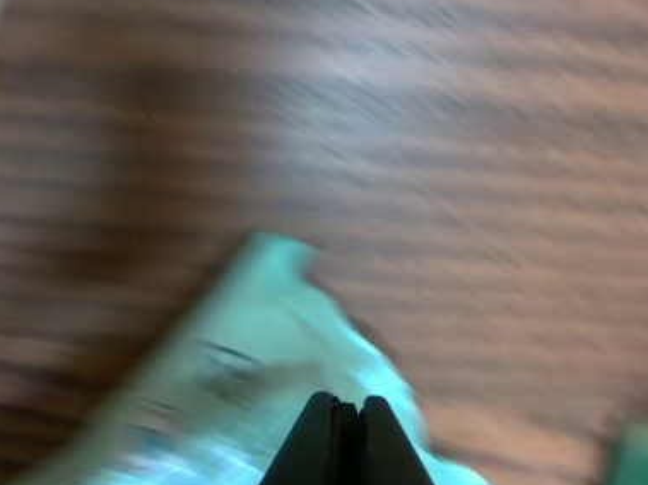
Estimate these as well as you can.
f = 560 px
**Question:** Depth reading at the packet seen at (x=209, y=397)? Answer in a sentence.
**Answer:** That's 12.1 cm.

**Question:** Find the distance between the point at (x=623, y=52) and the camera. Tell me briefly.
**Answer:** Looks like 12.7 cm.

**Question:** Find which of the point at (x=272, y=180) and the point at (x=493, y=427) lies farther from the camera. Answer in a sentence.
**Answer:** That would be the point at (x=493, y=427).

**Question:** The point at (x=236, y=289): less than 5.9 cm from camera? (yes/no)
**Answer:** no

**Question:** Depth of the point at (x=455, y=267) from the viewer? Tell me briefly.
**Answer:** 13.1 cm, roughly.

